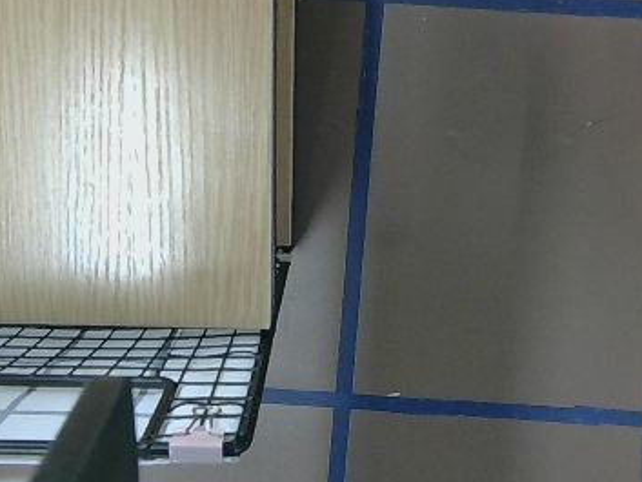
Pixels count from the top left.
[INFO] depth to point (191, 108): 42.3 cm.
[INFO] distance from camera to point (140, 2): 40.9 cm.
[INFO] distance from camera to point (597, 22): 46.1 cm.
[INFO] point (446, 248) depth from viewpoint: 48.2 cm.
[INFO] depth reading for point (328, 211): 47.6 cm.
[INFO] point (204, 73) distance to camera: 42.4 cm.
[INFO] depth reading for point (599, 470): 50.5 cm.
